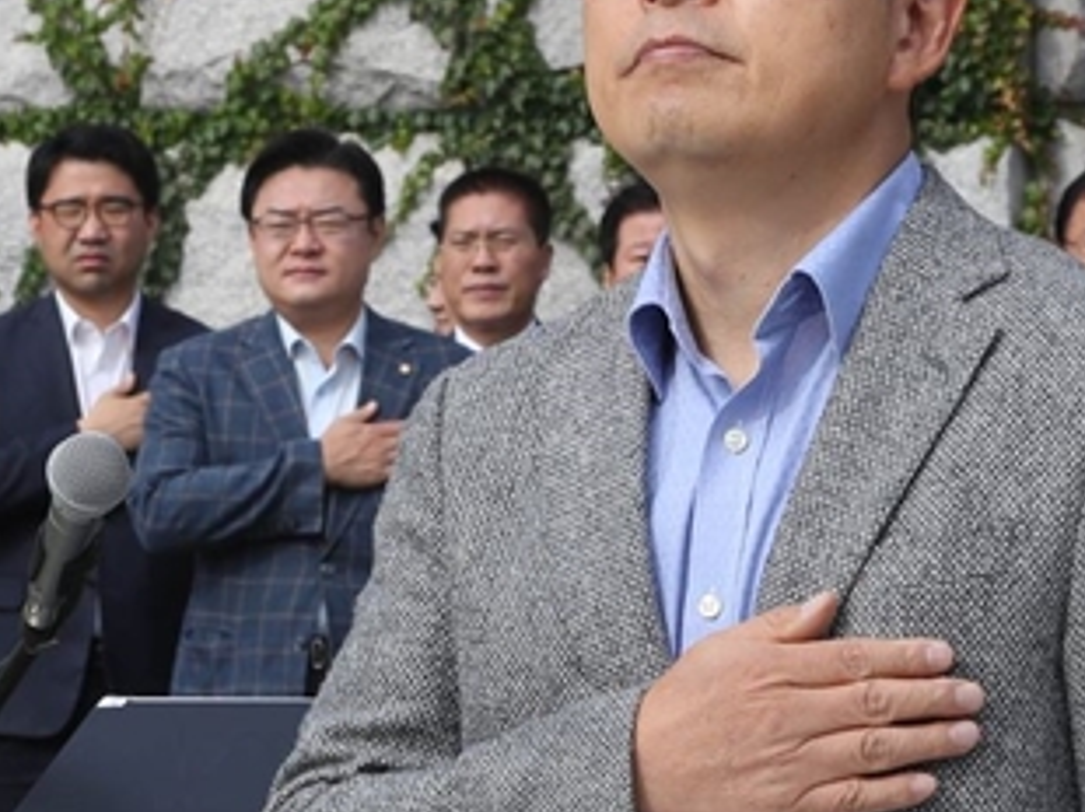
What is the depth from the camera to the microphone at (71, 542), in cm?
387.7
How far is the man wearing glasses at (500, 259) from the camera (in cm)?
836.7
